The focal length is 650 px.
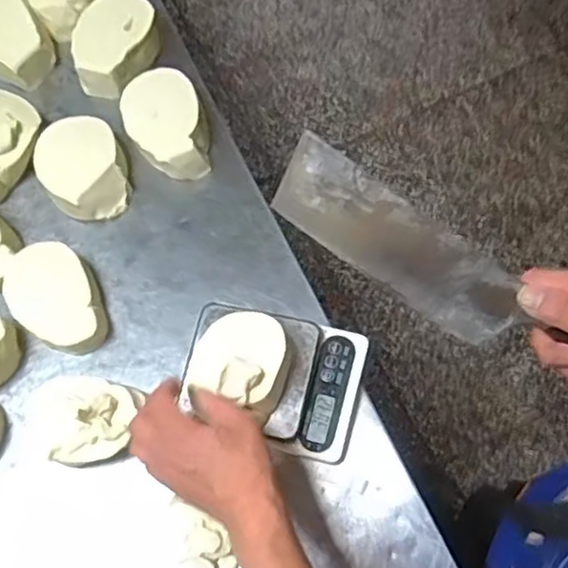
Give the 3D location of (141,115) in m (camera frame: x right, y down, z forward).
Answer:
(-0.157, -0.181, 0.763)

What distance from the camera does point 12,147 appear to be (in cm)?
76.5

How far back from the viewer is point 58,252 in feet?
2.295

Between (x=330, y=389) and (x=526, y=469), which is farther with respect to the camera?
(x=526, y=469)

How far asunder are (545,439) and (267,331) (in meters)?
1.127

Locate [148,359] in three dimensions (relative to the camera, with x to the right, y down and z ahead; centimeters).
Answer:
(-14.4, 8.3, 69.1)

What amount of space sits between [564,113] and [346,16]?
65.2cm

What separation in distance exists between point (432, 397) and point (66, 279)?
1066mm

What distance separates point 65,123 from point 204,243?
0.207m

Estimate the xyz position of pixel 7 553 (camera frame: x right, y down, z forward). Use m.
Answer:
(-0.284, 0.276, 0.635)

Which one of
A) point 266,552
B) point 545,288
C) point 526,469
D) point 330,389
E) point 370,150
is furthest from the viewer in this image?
point 370,150

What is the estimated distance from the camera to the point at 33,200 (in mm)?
779

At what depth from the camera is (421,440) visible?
1.372m

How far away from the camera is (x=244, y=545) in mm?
434

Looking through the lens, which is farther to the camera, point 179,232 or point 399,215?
point 179,232

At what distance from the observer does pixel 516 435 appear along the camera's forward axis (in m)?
1.496

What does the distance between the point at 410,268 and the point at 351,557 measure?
0.280m

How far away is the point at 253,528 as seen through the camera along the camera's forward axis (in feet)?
1.437

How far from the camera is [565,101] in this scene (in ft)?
6.037

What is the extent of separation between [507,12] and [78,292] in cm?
173.5

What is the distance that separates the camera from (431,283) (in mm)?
543

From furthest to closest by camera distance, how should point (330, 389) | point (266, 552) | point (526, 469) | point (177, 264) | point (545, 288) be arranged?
point (526, 469), point (177, 264), point (330, 389), point (545, 288), point (266, 552)
